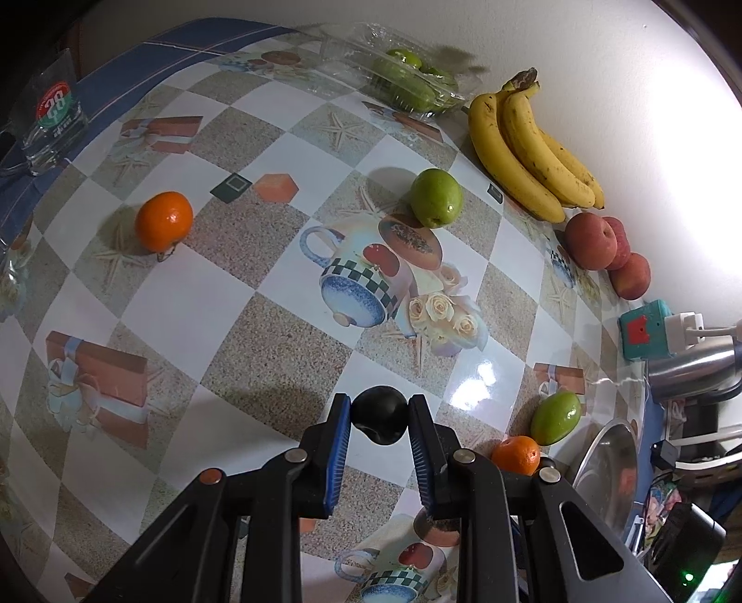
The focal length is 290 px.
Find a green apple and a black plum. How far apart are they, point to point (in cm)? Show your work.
Green apple: pixel (436, 197), depth ~ 18.0 cm
Black plum: pixel (380, 413), depth ~ 11.6 cm
Offset across the image ~ 13.2 cm
Depth offset = 18.0 - 11.6 = 6.4 cm
Total distance = sqrt(offset across the image**2 + depth offset**2) = sqrt(13.2**2 + 6.4**2) = 14.7 cm
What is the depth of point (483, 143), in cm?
23.9
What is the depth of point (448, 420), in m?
0.177
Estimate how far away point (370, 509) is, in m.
0.145
